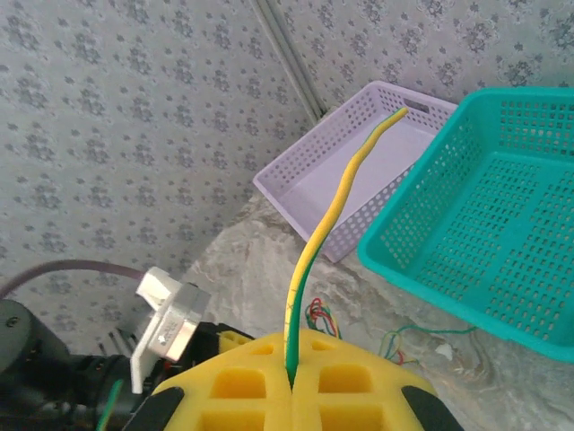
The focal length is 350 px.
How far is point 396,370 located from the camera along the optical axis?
6.9 centimetres

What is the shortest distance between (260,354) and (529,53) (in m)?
0.614

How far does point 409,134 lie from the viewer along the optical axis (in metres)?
0.702

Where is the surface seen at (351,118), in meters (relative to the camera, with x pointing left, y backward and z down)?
(-0.136, -0.755, -0.209)

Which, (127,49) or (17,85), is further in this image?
(127,49)

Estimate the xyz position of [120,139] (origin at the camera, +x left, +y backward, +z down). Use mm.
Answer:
(319, -663, -145)

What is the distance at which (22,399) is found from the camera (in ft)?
0.686

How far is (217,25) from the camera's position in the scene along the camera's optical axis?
71.7 cm

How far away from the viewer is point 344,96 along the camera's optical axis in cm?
85.0

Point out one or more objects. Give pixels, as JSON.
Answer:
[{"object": "yellow-green cable", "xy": [334, 211]}]

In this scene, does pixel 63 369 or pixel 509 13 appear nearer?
pixel 63 369

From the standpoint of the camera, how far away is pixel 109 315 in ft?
2.466

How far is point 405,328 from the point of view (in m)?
0.477

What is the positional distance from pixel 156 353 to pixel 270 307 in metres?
0.373

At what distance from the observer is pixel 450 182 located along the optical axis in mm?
545

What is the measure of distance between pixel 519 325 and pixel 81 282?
29.28 inches

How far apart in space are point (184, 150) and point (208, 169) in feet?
0.243

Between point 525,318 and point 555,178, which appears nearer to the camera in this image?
point 525,318
